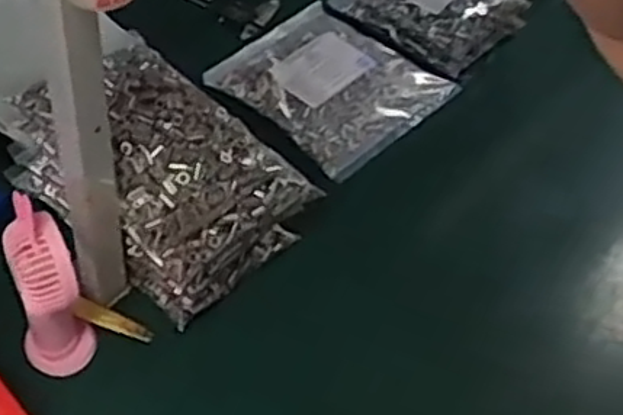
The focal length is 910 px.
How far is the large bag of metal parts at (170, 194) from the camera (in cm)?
81.2
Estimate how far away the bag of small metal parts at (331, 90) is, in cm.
97.5
